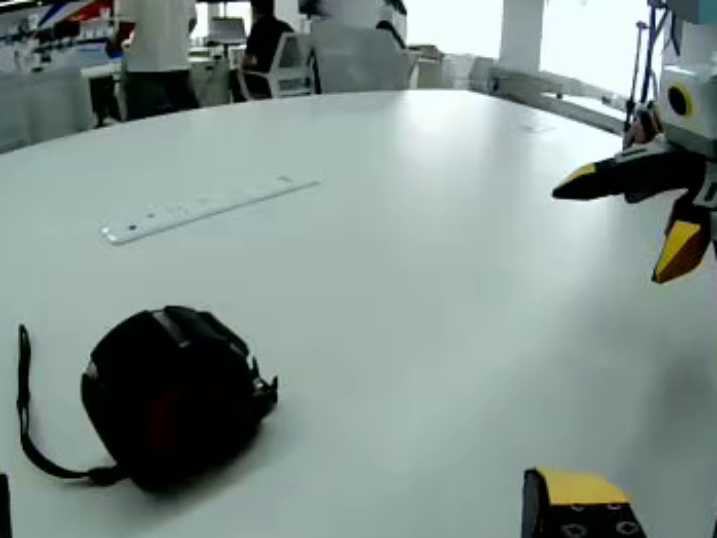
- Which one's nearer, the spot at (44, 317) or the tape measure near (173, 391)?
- The nearer one is the tape measure near (173, 391).
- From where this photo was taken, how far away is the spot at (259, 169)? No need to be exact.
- That's 62cm.
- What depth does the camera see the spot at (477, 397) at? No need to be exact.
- Around 28cm.
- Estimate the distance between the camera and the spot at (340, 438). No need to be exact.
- It's 24cm away.
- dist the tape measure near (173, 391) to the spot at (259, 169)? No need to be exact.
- ~50cm
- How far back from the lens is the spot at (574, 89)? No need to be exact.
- 471cm from the camera.
